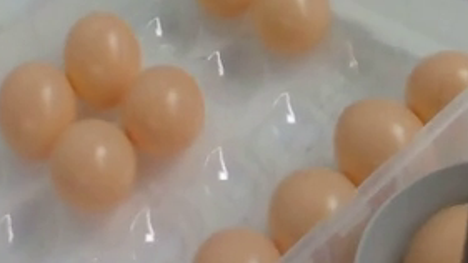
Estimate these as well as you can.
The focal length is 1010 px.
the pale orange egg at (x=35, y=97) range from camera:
51.3 centimetres
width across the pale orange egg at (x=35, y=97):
4.0 centimetres
